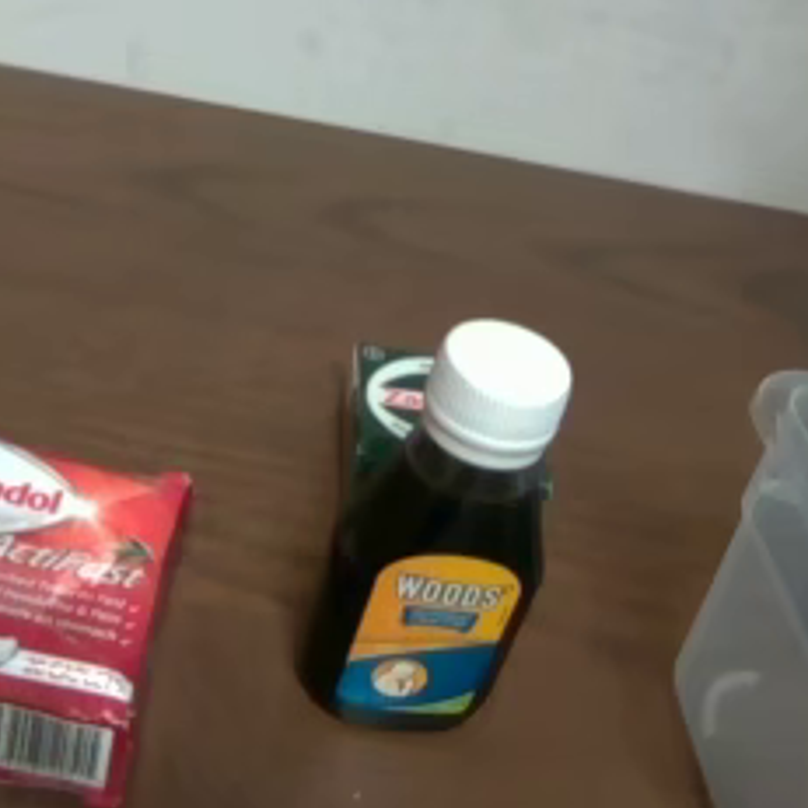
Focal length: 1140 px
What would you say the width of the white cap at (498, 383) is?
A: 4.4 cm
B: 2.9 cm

B

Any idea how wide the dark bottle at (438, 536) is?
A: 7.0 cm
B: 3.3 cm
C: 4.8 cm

C

